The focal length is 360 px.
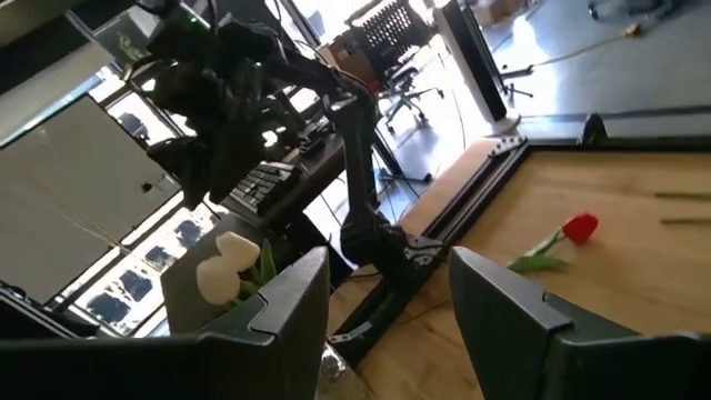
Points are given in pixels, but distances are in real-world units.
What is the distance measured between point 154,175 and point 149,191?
13.1 cm

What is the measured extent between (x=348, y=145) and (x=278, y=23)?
0.408 metres

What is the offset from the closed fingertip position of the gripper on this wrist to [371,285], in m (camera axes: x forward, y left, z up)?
(0.579, -0.006, -0.144)

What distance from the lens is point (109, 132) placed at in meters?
2.545

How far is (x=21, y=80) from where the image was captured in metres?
2.584

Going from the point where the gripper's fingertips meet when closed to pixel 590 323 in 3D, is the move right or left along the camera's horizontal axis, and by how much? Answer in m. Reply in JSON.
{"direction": "right", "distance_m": 0.029}

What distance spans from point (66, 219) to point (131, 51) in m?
1.440

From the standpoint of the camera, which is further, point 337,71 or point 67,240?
point 67,240

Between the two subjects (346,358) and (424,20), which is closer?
(346,358)

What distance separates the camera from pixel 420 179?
2.690 m

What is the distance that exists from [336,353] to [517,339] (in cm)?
46.2

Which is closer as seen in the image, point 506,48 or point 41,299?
point 41,299

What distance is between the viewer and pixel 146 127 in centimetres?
302.6

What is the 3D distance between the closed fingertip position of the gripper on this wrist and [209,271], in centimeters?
25.8

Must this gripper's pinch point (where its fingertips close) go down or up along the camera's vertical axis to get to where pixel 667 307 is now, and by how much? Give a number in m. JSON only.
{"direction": "down", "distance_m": 0.097}

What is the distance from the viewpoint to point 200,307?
884mm

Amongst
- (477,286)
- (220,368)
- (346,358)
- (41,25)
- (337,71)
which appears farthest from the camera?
(41,25)

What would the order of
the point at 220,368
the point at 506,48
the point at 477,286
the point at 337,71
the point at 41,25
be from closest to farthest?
1. the point at 220,368
2. the point at 477,286
3. the point at 337,71
4. the point at 41,25
5. the point at 506,48

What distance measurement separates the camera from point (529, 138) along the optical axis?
73.3cm

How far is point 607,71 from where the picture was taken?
235.6cm

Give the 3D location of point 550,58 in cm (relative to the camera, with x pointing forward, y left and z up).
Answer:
(293.8, -153.6, 115.9)

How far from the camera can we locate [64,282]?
8.046 feet

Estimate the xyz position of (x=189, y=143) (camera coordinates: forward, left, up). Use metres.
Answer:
(0.400, 0.193, 0.062)

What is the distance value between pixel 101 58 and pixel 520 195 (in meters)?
3.394

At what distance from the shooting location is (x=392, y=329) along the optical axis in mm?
582

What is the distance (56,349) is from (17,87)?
3641 mm

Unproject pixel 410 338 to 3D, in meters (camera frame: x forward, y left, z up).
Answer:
(0.548, -0.072, -0.211)
